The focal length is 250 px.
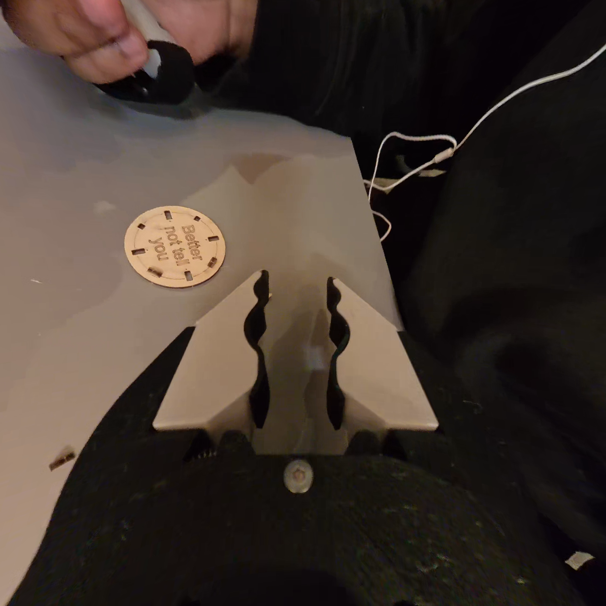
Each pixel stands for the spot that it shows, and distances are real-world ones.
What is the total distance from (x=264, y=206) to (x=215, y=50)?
94mm

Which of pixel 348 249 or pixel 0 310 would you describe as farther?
pixel 348 249

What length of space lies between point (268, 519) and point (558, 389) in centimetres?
15.3

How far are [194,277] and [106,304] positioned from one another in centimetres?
4.4

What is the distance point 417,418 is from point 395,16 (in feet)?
0.908

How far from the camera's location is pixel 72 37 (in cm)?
10.7

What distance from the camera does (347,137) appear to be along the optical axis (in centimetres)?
23.5

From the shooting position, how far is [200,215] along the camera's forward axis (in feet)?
0.525

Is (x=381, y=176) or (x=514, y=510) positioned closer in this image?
(x=514, y=510)

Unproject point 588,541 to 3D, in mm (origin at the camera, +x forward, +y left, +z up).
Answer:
(147, -165, -138)

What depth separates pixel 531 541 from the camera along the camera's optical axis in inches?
1.78

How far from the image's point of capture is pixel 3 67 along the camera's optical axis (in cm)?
15.0

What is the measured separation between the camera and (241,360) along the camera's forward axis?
8.1 cm

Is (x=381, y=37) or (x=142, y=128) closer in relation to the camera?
(x=142, y=128)

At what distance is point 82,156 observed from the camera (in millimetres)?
149

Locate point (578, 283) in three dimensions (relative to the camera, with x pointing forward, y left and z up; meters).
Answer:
(0.123, -0.133, 0.009)

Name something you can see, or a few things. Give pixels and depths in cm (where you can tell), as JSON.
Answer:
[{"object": "round wooden disc", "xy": [174, 247], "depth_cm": 14.8}, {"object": "grey table", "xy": [81, 328], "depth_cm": 12.4}, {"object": "thin white cable", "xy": [491, 108]}]

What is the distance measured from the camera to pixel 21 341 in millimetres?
115
